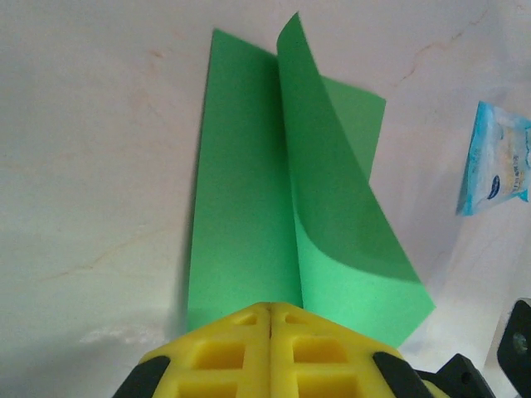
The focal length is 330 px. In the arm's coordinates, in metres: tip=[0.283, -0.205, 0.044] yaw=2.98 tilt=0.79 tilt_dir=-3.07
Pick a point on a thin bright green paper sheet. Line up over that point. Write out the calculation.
Thin bright green paper sheet: at (250, 248)
Where the gripper would land: (214, 284)
Error right in the image ≈ 0.016 m
Error up in the image ≈ 0.009 m
Image right, in the arm's axes = (cos(yaw), sin(yaw)) = (cos(2.98), sin(2.98)) = (-0.987, 0.161)
Image up, in the arm's axes = (-sin(yaw), cos(yaw)) = (-0.161, -0.987)
Move = error right × image right + error up × image up = 0.016 × (-0.987, 0.161) + 0.009 × (-0.161, -0.987) = (-0.017, -0.006) m
Goal = tip + move = (0.283, -0.205) + (-0.017, -0.006) = (0.266, -0.211) m
Distance to move = √((-0.017)² + (-0.006)²) = 0.018 m
Lined up before moving (within 0.02 m)? 0.018 < 0.02, so yes
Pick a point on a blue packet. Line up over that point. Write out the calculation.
Blue packet: at (496, 177)
Where the gripper would land: (214, 284)
Error right in the image ≈ 0.287 m
Error up in the image ≈ -0.008 m (measured in the arm's xy plane; from this camera angle, the point appears above the landing spot)
Image right, in the arm's axes = (cos(yaw), sin(yaw)) = (cos(2.98), sin(2.98)) = (-0.987, 0.161)
Image up, in the arm's axes = (-sin(yaw), cos(yaw)) = (-0.161, -0.987)
Move = error right × image right + error up × image up = 0.287 × (-0.987, 0.161) + (-0.008) × (-0.161, -0.987) = (-0.282, 0.054) m
Goal = tip + move = (0.283, -0.205) + (-0.282, 0.054) = (0.001, -0.151) m
Distance to move = √((-0.282)² + 0.054²) = 0.287 m
Lined up before moving (within 0.02 m)? 0.287 ≥ 0.02, so no
